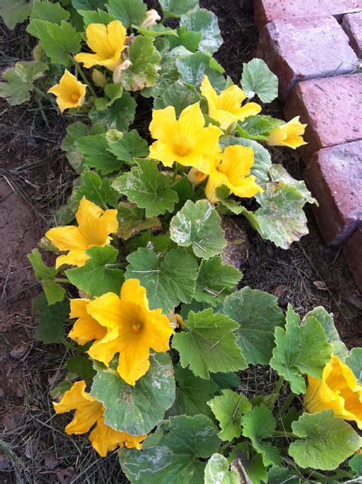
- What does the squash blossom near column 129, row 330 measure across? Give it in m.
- 0.14 m
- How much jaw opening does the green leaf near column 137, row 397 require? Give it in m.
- Probably around 0.11 m.
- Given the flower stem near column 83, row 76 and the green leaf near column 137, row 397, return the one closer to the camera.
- That's the green leaf.
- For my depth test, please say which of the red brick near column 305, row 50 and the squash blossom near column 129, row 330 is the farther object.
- That would be the red brick.
